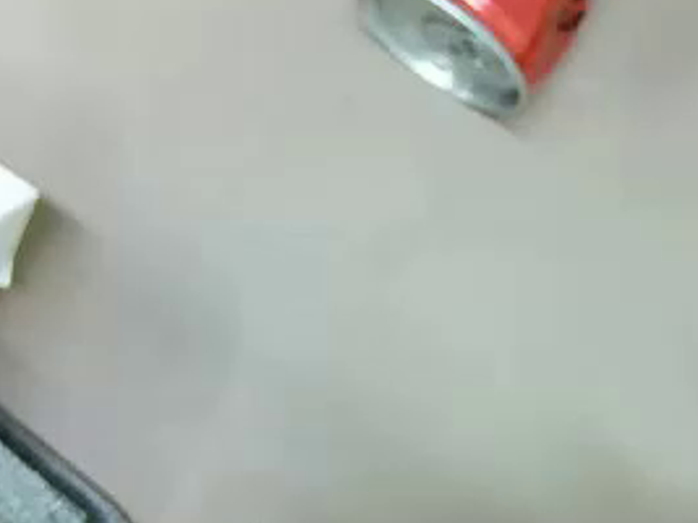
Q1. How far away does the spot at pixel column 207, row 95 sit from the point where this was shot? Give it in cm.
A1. roughly 25.1 centimeters

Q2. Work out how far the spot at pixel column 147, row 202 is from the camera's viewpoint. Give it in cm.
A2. roughly 24.5 centimeters

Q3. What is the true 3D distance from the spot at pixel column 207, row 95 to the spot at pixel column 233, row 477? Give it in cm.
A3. roughly 10.0 centimeters

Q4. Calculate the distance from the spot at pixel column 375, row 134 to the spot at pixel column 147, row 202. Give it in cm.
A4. roughly 6.2 centimeters

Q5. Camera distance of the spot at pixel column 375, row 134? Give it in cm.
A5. roughly 24.6 centimeters

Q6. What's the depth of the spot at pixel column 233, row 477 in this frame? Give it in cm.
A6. roughly 23.1 centimeters

